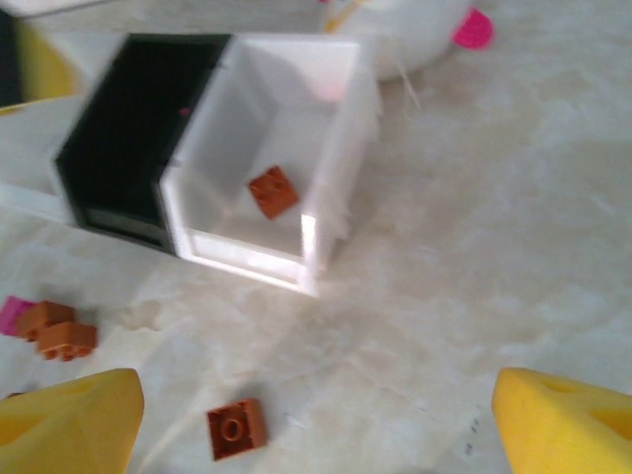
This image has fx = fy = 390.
<question>How much further from the lens than the loose orange brick seen at [236, 429] is the white container seen at [296, 78]?</question>
<answer>0.065 m.</answer>
<question>How much further from the lens than the spot at [599, 379] is the spot at [74, 332]?</question>
<answer>0.092 m.</answer>
<question>Compute the depth of the spot at [259, 265] in camera coordinates.</question>
<answer>0.275 m.</answer>
<question>How far from the camera would you say the spot at [293, 402] is?</question>
<answer>0.272 m.</answer>
<question>Checking: how far is the spot at [163, 355] from my camera right now?</question>
<answer>0.315 m.</answer>
<question>Work out how far the spot at [620, 140] is from the camera's viewpoint.</question>
<answer>0.274 m.</answer>
<question>Depth of the spot at [484, 139] from the viewer?</question>
<answer>0.303 m.</answer>
